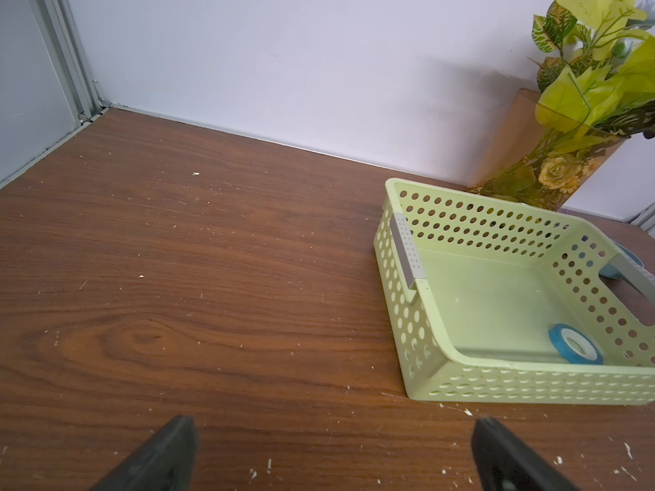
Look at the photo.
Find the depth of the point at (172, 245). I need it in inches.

Looks like 11.6 in.

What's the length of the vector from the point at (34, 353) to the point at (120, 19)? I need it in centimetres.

roughly 46.0 cm

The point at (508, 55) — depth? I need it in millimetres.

465 mm from the camera.

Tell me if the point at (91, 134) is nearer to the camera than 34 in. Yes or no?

Yes.

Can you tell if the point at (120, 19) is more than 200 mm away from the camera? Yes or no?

Yes.

